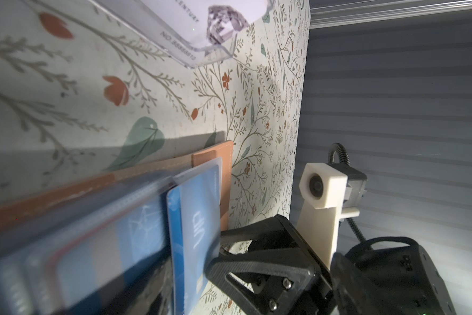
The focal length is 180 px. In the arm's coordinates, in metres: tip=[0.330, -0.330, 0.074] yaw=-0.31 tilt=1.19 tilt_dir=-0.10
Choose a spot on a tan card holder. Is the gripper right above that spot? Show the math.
Tan card holder: at (211, 152)
Spot straight below the gripper: (162, 235)
Error right in the picture ≈ 0.050 m
Error up in the picture ≈ 0.040 m
Picture right, in the arm's axes = (cos(yaw), sin(yaw)) = (cos(-0.31), sin(-0.31)) = (0.952, -0.305)
Picture up, in the arm's axes = (-sin(yaw), cos(yaw)) = (0.305, 0.952)
Move = error right × picture right + error up × picture up = 0.050 × (0.952, -0.305) + 0.040 × (0.305, 0.952) = (0.060, 0.023) m
Target = tip + move = (0.330, -0.330) + (0.060, 0.023) = (0.390, -0.307) m
Length of the move = √(0.060² + 0.023²) = 0.064 m
Lined up (within 0.02 m)? 0.064 ≥ 0.02, so no
